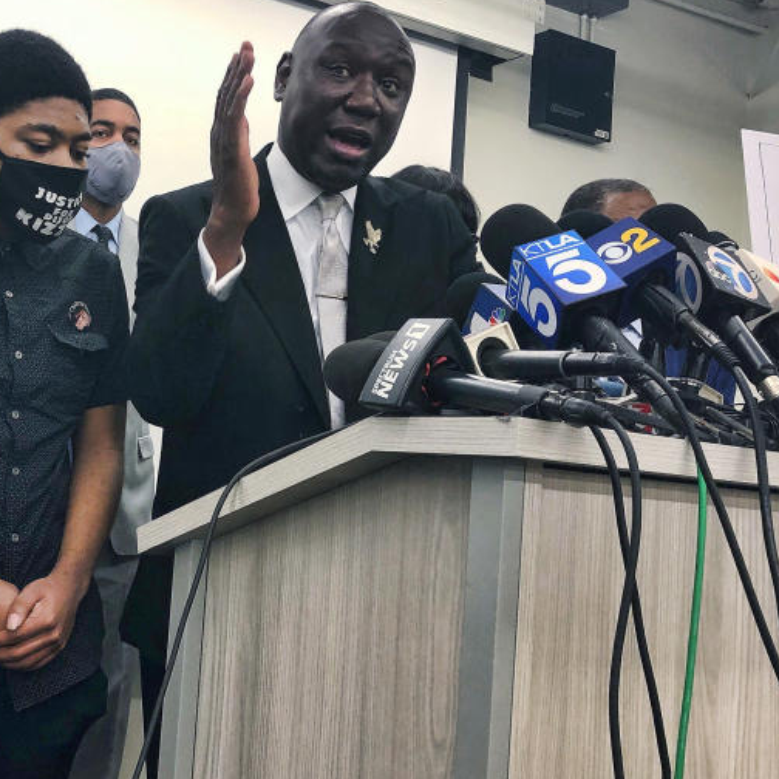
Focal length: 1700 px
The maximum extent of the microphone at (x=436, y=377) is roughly 0.22 m.
